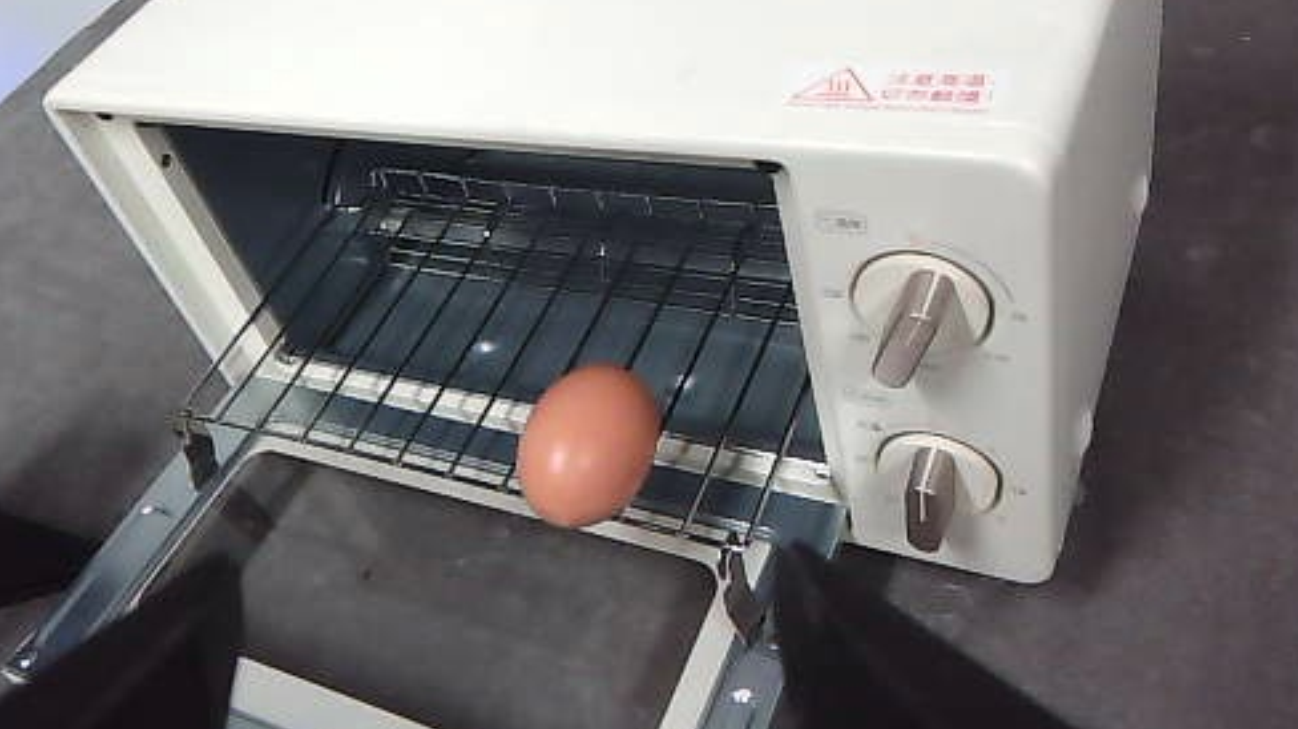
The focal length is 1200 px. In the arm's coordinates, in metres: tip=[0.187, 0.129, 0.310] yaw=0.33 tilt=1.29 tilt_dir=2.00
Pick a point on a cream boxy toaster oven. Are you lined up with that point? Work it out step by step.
Cream boxy toaster oven: at (698, 14)
Where the gripper would land if lowered vertically: below the picture
Offset right in the picture ≈ 0.035 m
Offset up in the picture ≈ 0.261 m
Picture right, in the arm's axes = (cos(yaw), sin(yaw)) = (cos(0.33), sin(0.33)) = (0.946, 0.324)
Picture up, in the arm's axes = (-sin(yaw), cos(yaw)) = (-0.324, 0.946)
Move = offset right × picture right + offset up × picture up = 0.035 × (0.946, 0.324) + 0.261 × (-0.324, 0.946) = (-0.051, 0.258) m
New position = tip + move = (0.187, 0.129) + (-0.051, 0.258) = (0.136, 0.387) m
Distance to move = √((-0.051)² + 0.258²) = 0.263 m
Lined up (within 0.02 m)? 0.263 ≥ 0.02, so no
